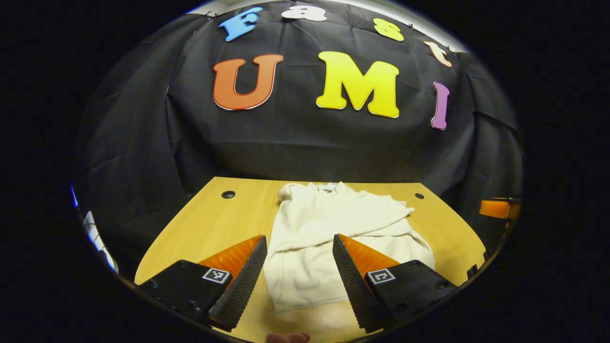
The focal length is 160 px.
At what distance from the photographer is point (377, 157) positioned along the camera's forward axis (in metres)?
0.584

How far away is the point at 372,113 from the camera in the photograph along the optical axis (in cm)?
49.3

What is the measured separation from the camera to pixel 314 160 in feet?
1.968

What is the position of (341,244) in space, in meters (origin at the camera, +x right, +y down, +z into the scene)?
(0.034, 0.069, 0.118)

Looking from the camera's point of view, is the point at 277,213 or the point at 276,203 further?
the point at 276,203

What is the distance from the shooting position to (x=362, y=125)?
0.520 meters

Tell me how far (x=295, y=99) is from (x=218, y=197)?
0.491m

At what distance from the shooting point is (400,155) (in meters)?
0.573

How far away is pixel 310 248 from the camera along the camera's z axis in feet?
0.943

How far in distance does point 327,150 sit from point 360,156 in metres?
0.141

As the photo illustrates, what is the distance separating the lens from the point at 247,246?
0.111 metres

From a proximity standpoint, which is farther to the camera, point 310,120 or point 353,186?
point 353,186

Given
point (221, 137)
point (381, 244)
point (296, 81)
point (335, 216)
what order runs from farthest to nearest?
point (221, 137) → point (296, 81) → point (335, 216) → point (381, 244)

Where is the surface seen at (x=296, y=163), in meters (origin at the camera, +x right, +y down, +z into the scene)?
(-0.029, -0.052, 0.608)

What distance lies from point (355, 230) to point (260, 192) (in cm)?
36.1

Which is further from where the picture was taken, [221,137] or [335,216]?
[221,137]

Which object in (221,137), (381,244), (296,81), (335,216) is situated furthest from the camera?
(221,137)

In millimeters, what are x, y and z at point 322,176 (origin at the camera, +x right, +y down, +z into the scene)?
(81, 6, 634)

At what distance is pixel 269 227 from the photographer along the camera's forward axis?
0.367 meters

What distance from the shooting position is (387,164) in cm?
60.0

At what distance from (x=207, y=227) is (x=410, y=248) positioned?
52.6cm

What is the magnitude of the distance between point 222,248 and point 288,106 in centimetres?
55.0

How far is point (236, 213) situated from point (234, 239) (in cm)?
11.5
